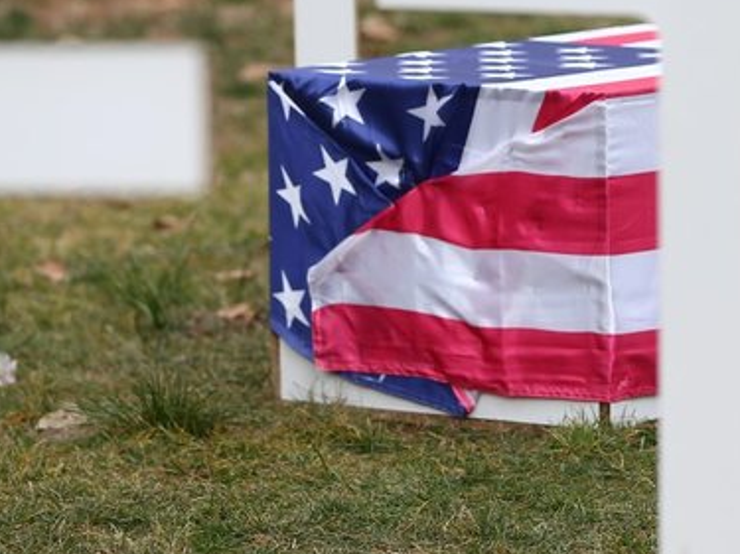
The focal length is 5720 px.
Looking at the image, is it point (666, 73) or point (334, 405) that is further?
point (334, 405)

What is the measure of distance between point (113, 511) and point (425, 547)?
80cm

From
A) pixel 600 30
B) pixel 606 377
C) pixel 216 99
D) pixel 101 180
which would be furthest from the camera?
pixel 216 99

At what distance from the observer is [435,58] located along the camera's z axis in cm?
1212

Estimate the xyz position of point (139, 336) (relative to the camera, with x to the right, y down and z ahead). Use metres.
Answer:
(-0.53, 0.14, 13.14)

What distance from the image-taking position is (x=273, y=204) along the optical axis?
469 inches

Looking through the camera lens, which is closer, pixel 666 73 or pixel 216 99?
pixel 666 73

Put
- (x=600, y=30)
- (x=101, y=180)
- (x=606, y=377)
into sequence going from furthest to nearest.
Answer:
(x=600, y=30) > (x=606, y=377) > (x=101, y=180)

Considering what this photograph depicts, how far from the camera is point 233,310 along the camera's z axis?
1359 cm

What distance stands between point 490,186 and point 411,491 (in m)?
0.95

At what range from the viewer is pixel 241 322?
530 inches

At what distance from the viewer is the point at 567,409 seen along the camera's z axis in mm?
11122

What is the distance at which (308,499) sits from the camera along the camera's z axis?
10289 mm

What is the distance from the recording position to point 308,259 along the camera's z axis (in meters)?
11.7

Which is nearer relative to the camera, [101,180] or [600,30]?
[101,180]

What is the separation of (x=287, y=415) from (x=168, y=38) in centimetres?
992

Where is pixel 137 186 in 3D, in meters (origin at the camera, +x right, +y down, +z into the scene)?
(-0.23, -0.09, 5.63)

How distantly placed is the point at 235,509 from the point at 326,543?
1.51 ft

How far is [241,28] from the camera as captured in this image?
858 inches

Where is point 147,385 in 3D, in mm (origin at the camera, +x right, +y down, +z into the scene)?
(-442, 215, 11378)

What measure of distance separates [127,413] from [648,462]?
1275 mm

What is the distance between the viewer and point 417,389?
11460 mm

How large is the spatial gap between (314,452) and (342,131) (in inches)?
30.4
